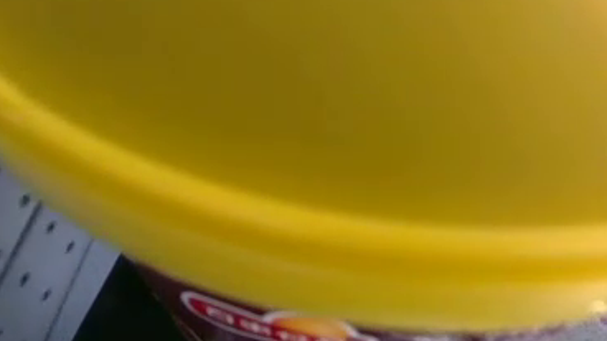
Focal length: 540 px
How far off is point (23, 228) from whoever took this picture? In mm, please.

222 millimeters or so.

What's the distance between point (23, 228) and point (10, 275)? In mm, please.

Best guess: 20 millimeters.

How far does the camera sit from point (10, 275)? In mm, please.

The depth is 218 millimeters.

